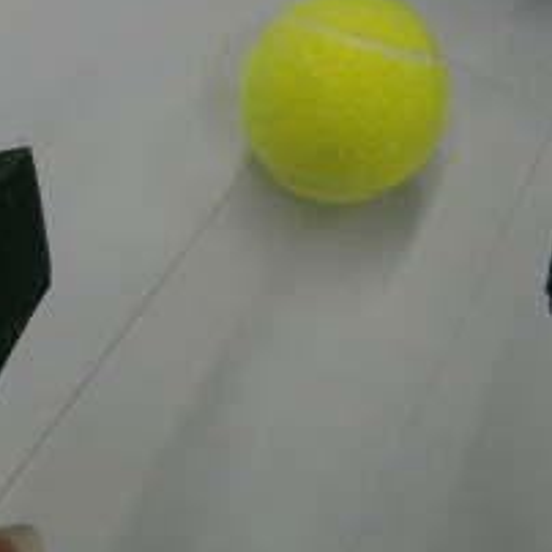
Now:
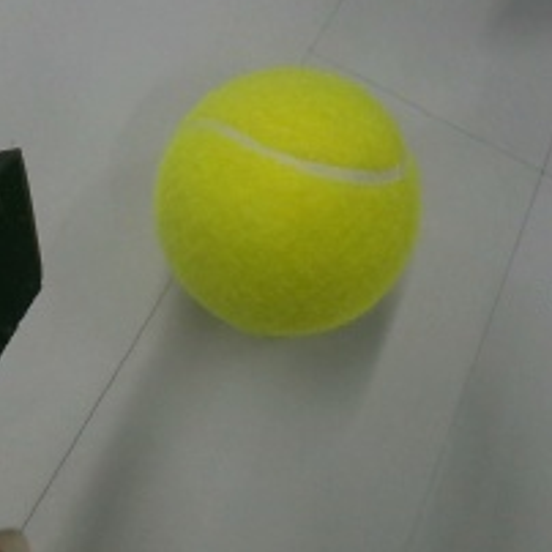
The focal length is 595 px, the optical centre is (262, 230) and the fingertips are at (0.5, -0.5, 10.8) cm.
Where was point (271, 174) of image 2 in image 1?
[334, 45]
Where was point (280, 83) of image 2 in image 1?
out of view
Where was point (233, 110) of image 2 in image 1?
[308, 9]
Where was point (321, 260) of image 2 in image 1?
[368, 112]
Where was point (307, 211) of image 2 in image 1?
[359, 72]
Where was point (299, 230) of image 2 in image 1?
[353, 86]
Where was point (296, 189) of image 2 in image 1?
[352, 56]
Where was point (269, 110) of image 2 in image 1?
[334, 7]
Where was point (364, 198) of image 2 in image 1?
[403, 68]
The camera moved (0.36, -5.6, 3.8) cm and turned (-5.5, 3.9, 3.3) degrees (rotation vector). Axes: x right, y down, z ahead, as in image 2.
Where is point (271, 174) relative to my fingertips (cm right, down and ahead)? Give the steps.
In image 1: (334, 45)
Lens distortion: small
Without the rotation = (334, 45) rotated by (5.5, -3.9, -3.3) degrees = (282, -21)
Disparity in y = -21 - 174 = -195 px
Pixels from centre = -21 - 230 = -251 px
Depth = (focal length * move down - pixels from centre * move ahead) / disparity = (595 * (-5.6) - (-251) * 3.8) / (-195) = (-3332 - (-953.8)) / (-195) = -2378.2 / (-195) = 12.2 cm
Right of the camera = (x - centre x) * depth / focal length = (271 - 262) * 12.2 / 595 = 0.2 cm
Down from the camera = (y - centre y) * depth / focal length = (174 - 230) * 12.2 / 595 = -1.1 cm
Offset = (right, down, depth) - fingertips = (0.2, -1.1, 12.2) - (0.5, -0.5, 10.8) = (-0.3, -0.6, 1.4) cm
Would the fingertips close on that exact spot? no
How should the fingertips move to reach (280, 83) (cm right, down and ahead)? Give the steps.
In image 1: out of view, so can't triangulate
Depth: about 13.4 cm
Right of the camera = (x - centre x) * depth / focal length = (280 - 262) * 13.4 / 595 = 0.4 cm
Down from the camera = (y - centre y) * depth / focal length = (83 - 230) * 13.4 / 595 = -3.3 cm
Offset = (right, down, depth) - fingertips = (0.4, -3.3, 13.4) - (0.5, -0.5, 10.8) = (-0.1, -2.8, 2.6) cm
Would the fingertips close on that exact spot? no
